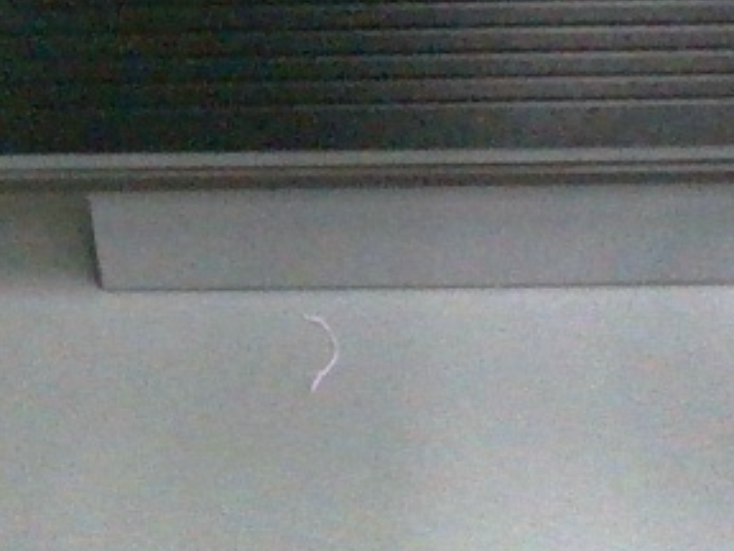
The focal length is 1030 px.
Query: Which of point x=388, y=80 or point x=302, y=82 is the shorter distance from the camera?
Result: point x=388, y=80
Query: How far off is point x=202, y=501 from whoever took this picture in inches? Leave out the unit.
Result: 35
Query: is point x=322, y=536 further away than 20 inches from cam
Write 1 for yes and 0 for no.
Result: 1
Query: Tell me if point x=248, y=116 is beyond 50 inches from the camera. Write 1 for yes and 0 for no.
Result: 0
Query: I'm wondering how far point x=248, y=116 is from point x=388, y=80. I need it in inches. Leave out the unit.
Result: 5
